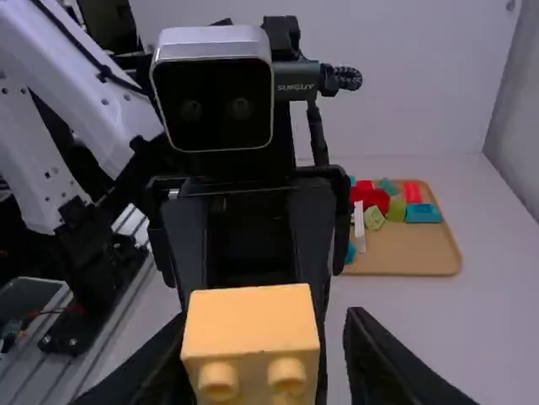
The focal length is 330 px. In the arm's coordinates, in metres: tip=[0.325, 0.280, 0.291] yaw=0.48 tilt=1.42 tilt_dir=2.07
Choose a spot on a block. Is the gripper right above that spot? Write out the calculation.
Block: pixel (251, 346)
Where the gripper would land: below the image
Gap right in the image ≈ -0.004 m
Gap up in the image ≈ -0.015 m, ignoring height (the point only appears above the landing spot because of the viewpoint)
Image right, in the arm's axes = (cos(yaw), sin(yaw)) = (cos(0.48), sin(0.48)) = (0.887, 0.462)
Image up, in the arm's axes = (-sin(yaw), cos(yaw)) = (-0.462, 0.887)
Move = gap right * image right + gap up * image up = -0.004 * (0.887, 0.462) + (-0.015) * (-0.462, 0.887) = (0.003, -0.015) m
Goal = tip + move = (0.325, 0.280) + (0.003, -0.015) = (0.328, 0.265) m
Distance to move = sqrt(0.003^2 + (-0.015)^2) = 0.015 m
Lined up (within 0.02 m)? 0.015 < 0.02, so yes
